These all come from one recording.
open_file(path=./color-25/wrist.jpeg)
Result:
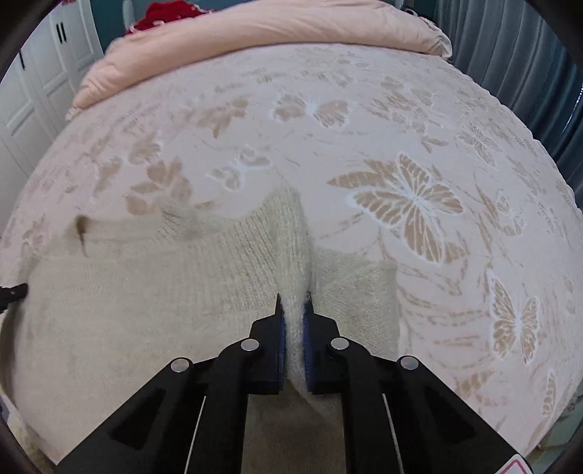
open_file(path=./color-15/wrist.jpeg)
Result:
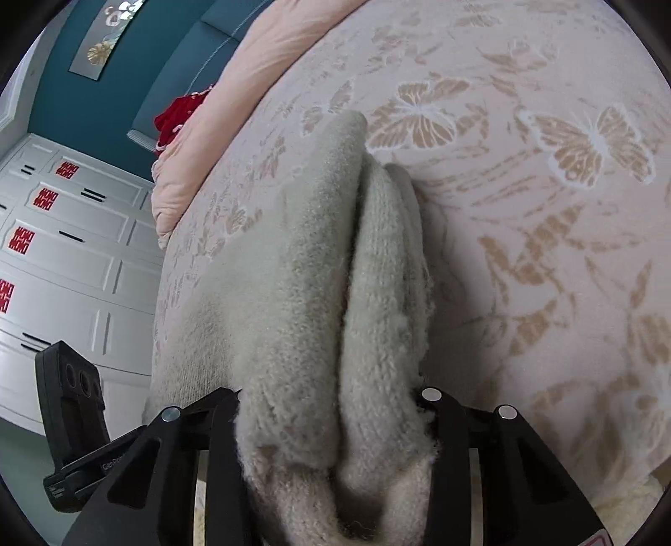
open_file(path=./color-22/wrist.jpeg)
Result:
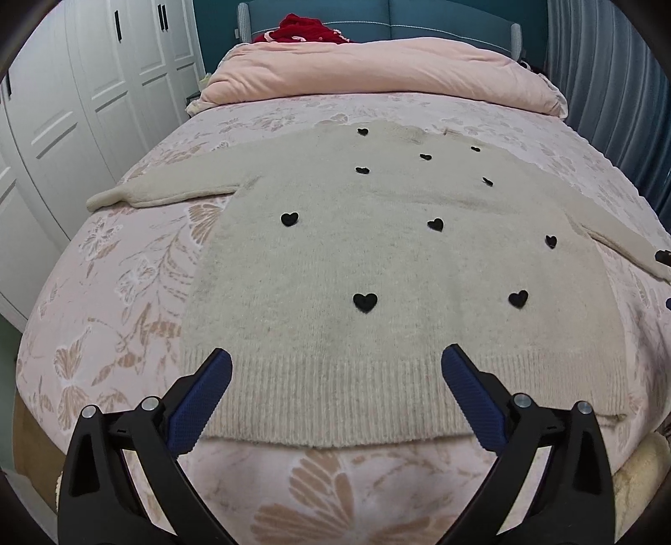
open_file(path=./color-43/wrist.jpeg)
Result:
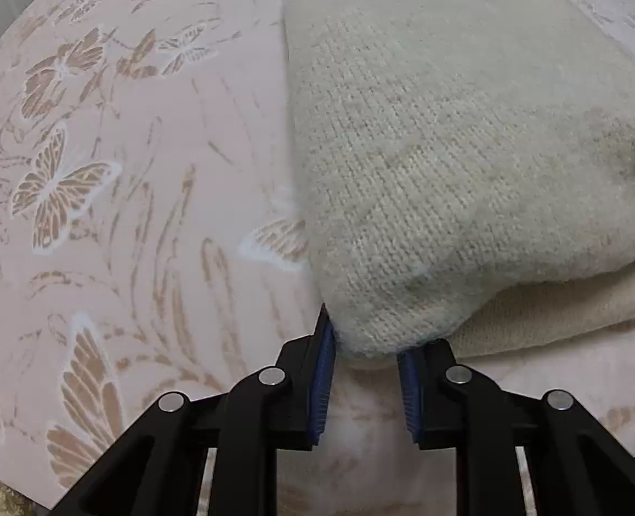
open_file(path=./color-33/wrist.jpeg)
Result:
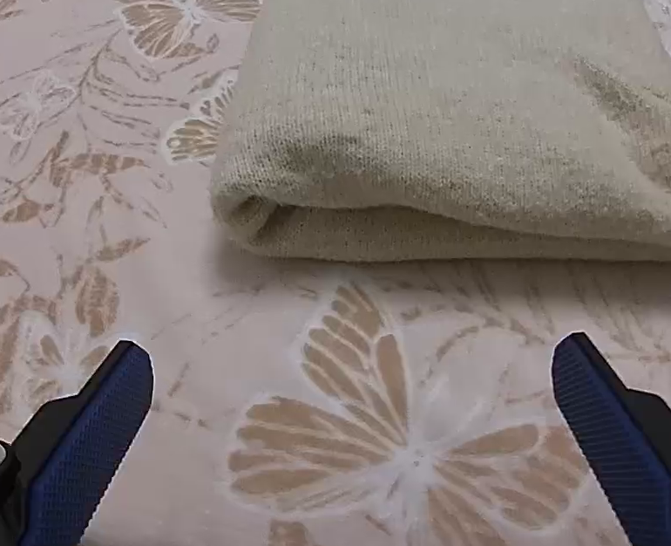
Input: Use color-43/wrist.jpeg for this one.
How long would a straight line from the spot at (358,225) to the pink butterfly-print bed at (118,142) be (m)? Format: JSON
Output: {"estimate_m": 0.183}
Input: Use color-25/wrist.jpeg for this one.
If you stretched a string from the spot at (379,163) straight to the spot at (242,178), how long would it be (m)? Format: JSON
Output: {"estimate_m": 0.147}
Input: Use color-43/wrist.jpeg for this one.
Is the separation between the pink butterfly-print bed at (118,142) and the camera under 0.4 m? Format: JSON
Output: {"estimate": true}
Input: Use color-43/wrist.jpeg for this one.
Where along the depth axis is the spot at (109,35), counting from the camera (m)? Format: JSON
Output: {"estimate_m": 0.249}
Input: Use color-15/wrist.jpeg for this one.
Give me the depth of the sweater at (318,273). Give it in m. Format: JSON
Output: {"estimate_m": 0.096}
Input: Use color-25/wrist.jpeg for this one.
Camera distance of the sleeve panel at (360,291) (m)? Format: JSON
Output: {"estimate_m": 0.146}
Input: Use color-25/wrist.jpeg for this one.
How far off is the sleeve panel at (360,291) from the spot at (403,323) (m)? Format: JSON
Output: {"estimate_m": 0.042}
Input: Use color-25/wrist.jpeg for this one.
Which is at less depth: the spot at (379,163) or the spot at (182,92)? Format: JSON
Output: {"estimate": "spot at (379,163)"}
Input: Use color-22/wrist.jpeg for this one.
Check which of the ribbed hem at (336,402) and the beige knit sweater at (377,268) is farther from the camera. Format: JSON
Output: {"estimate": "beige knit sweater"}
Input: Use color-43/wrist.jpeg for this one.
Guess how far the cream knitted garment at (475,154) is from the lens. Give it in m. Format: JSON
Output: {"estimate_m": 0.093}
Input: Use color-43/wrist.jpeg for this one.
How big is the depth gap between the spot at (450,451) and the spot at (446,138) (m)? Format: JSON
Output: {"estimate_m": 0.023}
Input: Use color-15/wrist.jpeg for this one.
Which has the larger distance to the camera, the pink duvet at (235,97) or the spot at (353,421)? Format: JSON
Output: {"estimate": "pink duvet at (235,97)"}
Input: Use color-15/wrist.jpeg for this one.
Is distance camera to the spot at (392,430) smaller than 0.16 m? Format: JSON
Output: {"estimate": true}
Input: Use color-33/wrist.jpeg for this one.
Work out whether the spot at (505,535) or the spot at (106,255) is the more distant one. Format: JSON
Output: {"estimate": "spot at (106,255)"}
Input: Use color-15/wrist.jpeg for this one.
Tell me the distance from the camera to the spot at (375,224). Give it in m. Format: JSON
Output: {"estimate_m": 0.112}
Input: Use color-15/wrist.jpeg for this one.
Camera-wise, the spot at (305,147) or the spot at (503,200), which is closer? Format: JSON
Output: {"estimate": "spot at (503,200)"}
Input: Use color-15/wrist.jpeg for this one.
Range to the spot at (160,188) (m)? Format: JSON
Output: {"estimate_m": 0.900}
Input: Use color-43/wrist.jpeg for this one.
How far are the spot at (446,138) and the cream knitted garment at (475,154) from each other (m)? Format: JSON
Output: {"estimate_m": 0.010}
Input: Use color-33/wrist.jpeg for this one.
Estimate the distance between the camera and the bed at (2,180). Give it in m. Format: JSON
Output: {"estimate_m": 0.287}
